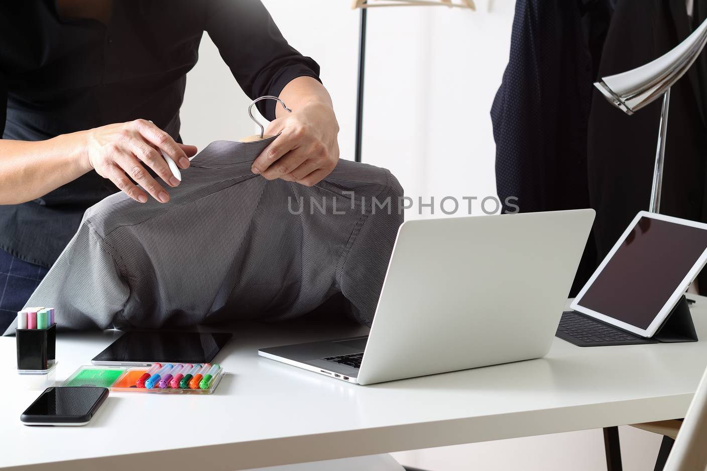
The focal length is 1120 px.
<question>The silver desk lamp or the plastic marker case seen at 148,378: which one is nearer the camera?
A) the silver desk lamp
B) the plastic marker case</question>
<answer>B) the plastic marker case</answer>
